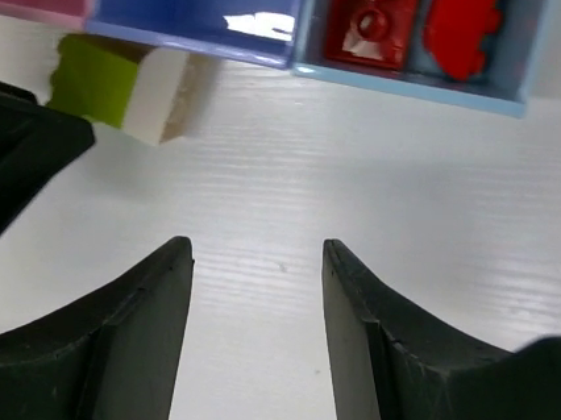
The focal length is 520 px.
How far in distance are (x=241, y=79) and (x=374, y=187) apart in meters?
0.083

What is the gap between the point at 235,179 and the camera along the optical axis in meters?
0.262

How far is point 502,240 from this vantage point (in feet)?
0.801

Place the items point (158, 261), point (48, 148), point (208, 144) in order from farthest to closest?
point (208, 144)
point (48, 148)
point (158, 261)

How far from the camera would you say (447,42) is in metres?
0.192

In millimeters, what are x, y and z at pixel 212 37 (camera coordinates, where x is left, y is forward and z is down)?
(30, 221, -75)

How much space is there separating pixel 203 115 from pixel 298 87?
5.0cm

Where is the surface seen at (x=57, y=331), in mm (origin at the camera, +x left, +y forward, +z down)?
(35, 81, 19)

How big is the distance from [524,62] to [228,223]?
0.524ft

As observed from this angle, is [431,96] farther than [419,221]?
No

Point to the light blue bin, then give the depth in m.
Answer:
(408, 87), 0.162 m

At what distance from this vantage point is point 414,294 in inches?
10.28

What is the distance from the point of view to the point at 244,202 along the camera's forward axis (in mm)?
265

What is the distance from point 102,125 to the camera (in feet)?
0.882

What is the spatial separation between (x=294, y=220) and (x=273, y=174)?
0.084 ft

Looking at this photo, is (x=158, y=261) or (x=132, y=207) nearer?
(x=158, y=261)

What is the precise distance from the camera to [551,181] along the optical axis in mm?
232

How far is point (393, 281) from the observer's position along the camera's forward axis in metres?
0.261
